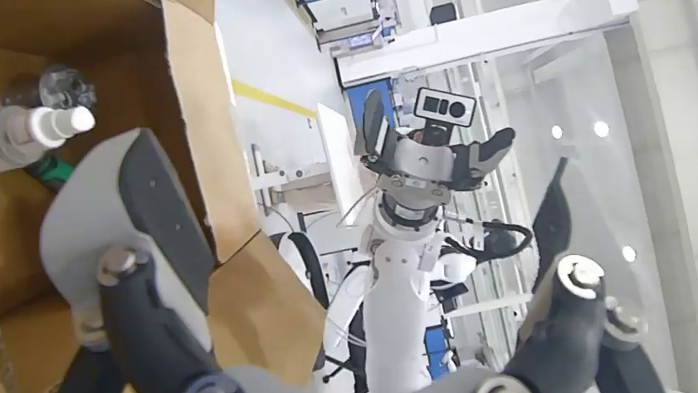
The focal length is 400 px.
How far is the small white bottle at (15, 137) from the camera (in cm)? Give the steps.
True span ≈ 3.8 cm
Endpoints: (7, 106), (23, 165)
Apparent span = √((23 − 7)² + (165 − 106)²) = 61 px
Depth = focal length × true span ÷ apparent span = 400 × 3.8 ÷ 61 = 24.9 cm
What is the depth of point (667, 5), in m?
3.89
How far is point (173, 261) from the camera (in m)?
0.09
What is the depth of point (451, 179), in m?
0.37
